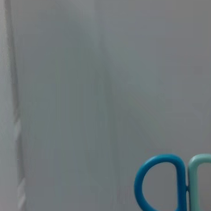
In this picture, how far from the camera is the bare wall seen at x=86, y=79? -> 707 mm.
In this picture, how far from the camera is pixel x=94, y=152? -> 685 mm.
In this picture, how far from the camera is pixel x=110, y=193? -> 648 mm.
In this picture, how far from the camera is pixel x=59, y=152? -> 790 mm.
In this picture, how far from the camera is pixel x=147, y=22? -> 575 mm.
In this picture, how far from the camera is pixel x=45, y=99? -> 838 mm.
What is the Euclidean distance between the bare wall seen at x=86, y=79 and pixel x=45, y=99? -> 172 mm.
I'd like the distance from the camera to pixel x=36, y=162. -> 872 mm.
